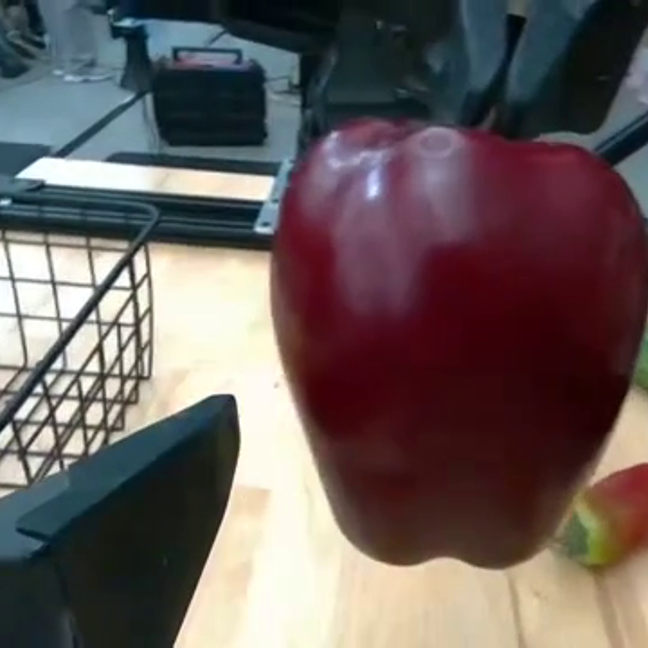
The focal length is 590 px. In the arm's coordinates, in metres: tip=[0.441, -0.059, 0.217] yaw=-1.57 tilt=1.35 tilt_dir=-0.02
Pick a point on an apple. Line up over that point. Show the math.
Apple: pixel (463, 342)
Spot straight below the gripper: (447, 431)
Gap right in the picture ≈ -0.002 m
Gap up in the picture ≈ -0.011 m (measured in the arm's xy plane; from this camera angle, the point appears above the landing spot)
Picture right, in the arm's axes = (cos(yaw), sin(yaw)) = (cos(-1.57), sin(-1.57)) = (0.001, -1.000)
Picture up, in the arm's axes = (-sin(yaw), cos(yaw)) = (1.000, 0.001)
Move = gap right * picture right + gap up * picture up = -0.002 * (0.001, -1.000) + (-0.011) * (1.000, 0.001) = (-0.011, 0.002) m
Target = tip + move = (0.441, -0.059) + (-0.011, 0.002) = (0.430, -0.057) m
Length of the move = sqrt((-0.011)^2 + 0.002^2) = 0.011 m
Lined up already (within 0.02 m)? 0.011 < 0.02, so yes
